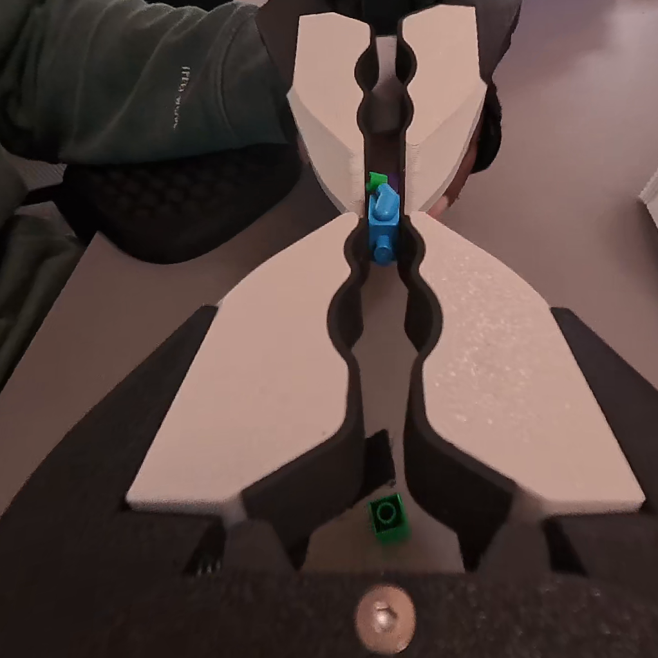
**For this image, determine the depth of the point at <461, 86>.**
Approx. 0.150 m

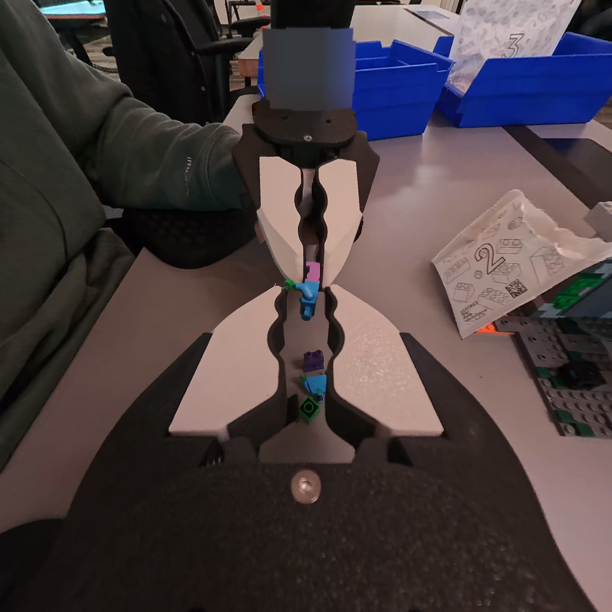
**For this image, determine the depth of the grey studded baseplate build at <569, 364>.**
Approx. 0.190 m

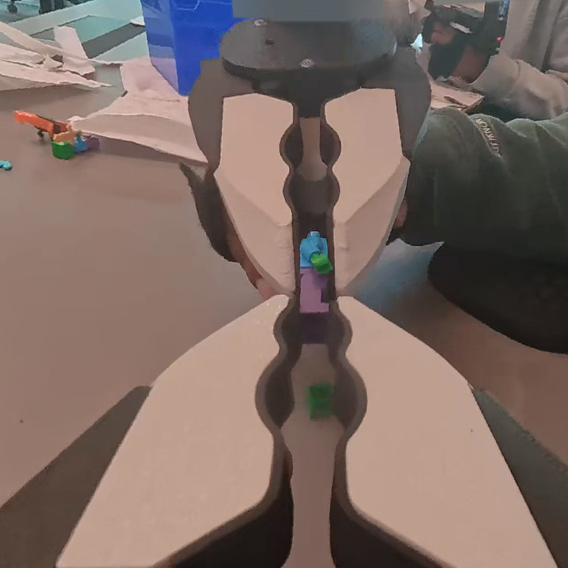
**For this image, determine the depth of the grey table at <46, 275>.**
Approx. 0.318 m

